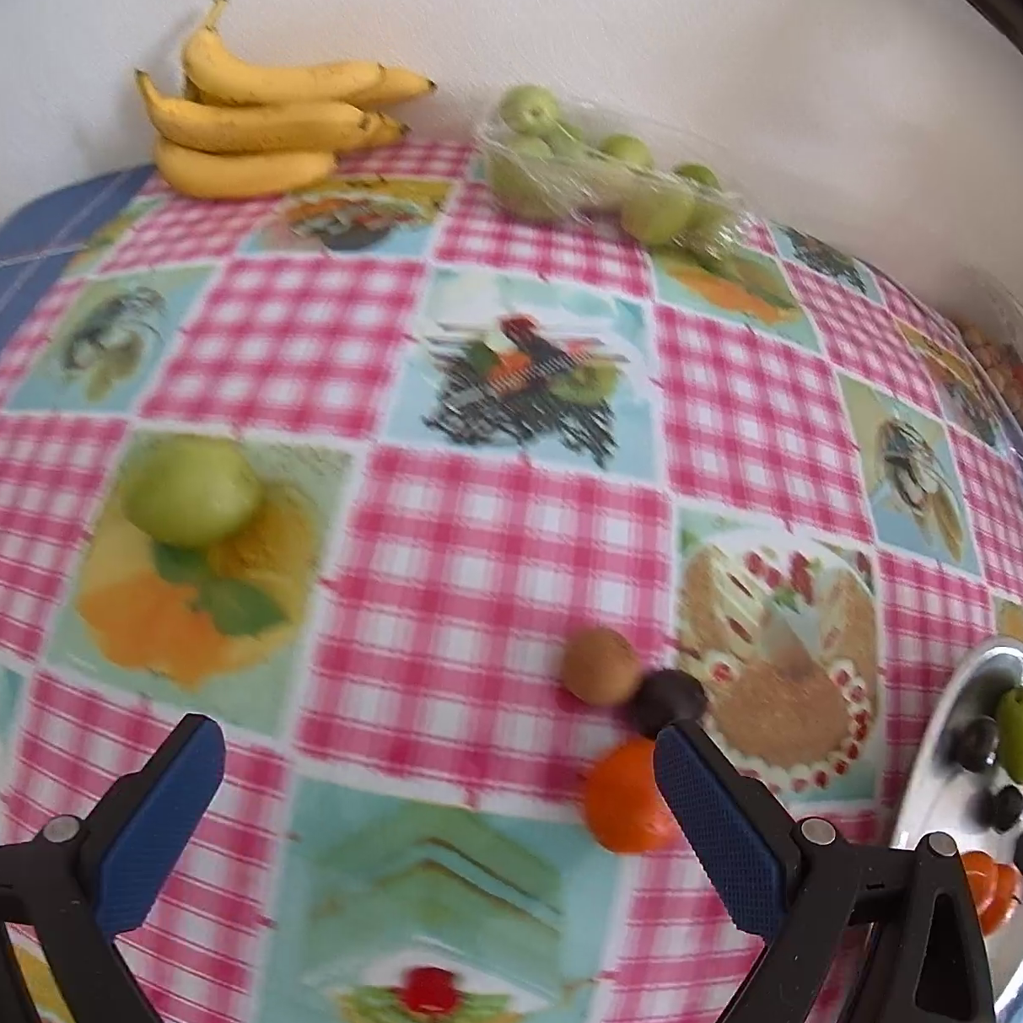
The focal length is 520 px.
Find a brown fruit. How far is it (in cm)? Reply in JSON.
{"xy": [601, 667], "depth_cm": 15.0}
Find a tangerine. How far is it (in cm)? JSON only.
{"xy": [629, 796], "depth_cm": 12.8}
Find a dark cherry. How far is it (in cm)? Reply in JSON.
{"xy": [669, 701], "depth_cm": 14.7}
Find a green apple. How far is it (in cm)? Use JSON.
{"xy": [192, 490], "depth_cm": 16.2}
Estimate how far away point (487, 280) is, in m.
0.239
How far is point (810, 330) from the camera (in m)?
0.236
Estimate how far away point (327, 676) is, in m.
0.169
